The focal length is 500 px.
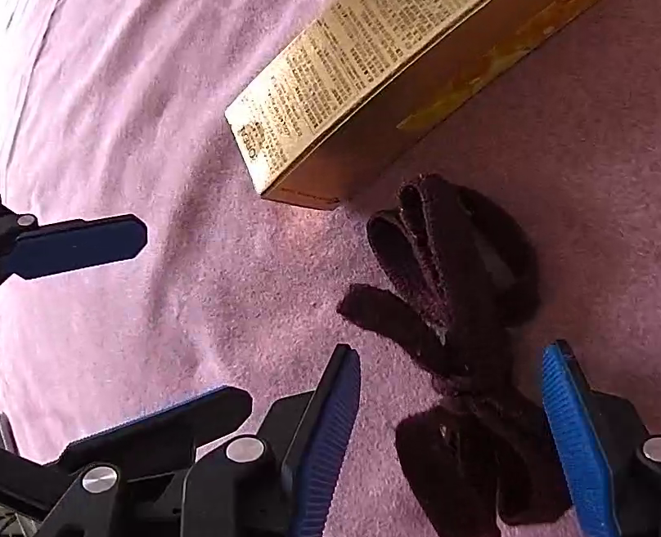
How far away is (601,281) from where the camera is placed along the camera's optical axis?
11.8cm

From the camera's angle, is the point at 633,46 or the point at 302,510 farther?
the point at 633,46

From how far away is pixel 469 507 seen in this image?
12.0 centimetres

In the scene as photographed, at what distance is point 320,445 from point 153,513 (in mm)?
34

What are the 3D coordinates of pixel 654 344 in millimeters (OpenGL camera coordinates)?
(82, -22, -109)

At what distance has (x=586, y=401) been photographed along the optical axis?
0.283ft

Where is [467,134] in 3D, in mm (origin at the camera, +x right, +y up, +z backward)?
(40, 40, -141)

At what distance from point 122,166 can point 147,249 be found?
52 millimetres

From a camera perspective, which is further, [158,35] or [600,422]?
[158,35]

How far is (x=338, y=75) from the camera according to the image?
0.13 m

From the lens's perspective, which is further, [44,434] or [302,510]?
[44,434]

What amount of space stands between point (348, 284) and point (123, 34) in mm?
213

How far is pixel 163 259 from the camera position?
0.725 ft

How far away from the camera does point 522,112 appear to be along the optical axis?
13.0 cm

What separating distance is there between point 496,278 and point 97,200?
22.3 cm

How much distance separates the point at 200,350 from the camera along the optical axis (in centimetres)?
20.8

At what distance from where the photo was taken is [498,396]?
12.2cm

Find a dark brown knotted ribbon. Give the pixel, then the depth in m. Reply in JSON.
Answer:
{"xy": [458, 333], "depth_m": 0.123}
